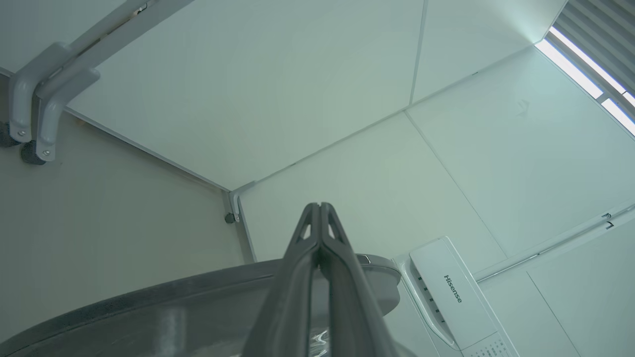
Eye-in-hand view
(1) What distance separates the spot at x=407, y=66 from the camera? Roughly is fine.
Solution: 85 centimetres
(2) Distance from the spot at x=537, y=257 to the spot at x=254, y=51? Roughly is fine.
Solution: 114 centimetres
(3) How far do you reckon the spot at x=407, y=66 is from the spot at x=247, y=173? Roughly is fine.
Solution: 78 centimetres
